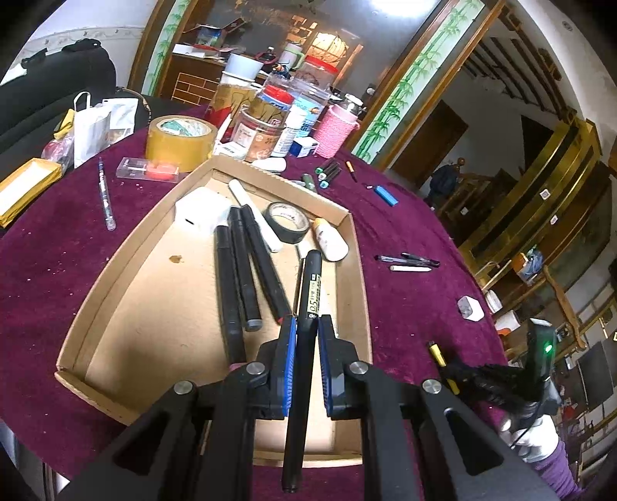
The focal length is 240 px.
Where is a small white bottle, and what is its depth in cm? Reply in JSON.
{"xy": [330, 239], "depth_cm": 28.4}
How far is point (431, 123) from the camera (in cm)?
381.4
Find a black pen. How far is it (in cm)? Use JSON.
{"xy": [309, 293], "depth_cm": 13.4}
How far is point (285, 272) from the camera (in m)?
0.246
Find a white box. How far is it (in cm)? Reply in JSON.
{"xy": [203, 210], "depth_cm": 21.7}
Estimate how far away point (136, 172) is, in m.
0.226
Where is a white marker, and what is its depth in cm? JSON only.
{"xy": [255, 216], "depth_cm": 26.6}
